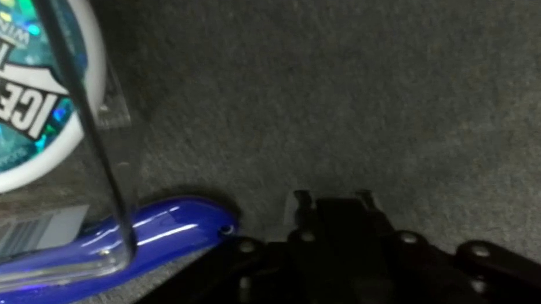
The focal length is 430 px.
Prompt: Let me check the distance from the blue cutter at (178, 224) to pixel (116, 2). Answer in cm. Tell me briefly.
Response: Best guess: 9.2 centimetres.

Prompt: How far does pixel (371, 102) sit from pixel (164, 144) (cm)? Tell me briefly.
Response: Best guess: 8.9 centimetres.

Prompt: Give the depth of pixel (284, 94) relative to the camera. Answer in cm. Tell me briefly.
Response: The camera is 17.6 centimetres from pixel (284, 94).

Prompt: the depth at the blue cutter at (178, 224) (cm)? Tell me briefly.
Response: Close to 18.4 centimetres.

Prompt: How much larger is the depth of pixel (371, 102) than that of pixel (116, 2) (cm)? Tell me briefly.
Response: Looks like 2.5 centimetres.

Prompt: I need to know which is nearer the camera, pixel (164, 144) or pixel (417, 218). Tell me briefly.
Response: Pixel (164, 144) is closer.

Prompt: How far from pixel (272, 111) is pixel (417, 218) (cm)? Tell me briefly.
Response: Roughly 9.3 centimetres in a straight line.

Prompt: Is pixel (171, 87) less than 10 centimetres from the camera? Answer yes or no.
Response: no

